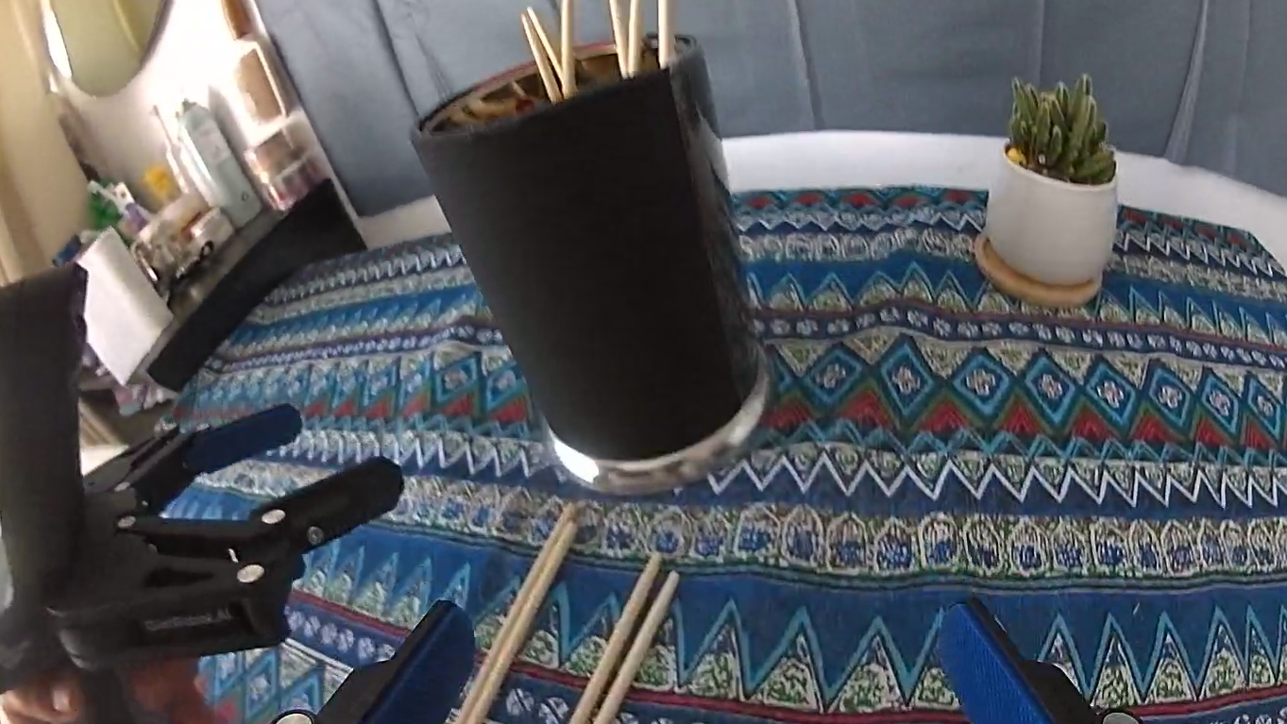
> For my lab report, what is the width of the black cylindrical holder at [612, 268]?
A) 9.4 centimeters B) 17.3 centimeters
A)
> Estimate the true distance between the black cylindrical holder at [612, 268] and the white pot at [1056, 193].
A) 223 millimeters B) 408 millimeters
A)
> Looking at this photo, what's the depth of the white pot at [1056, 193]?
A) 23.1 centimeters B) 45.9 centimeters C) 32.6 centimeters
A)
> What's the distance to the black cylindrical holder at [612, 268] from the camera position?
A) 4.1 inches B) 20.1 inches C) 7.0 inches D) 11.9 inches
C)
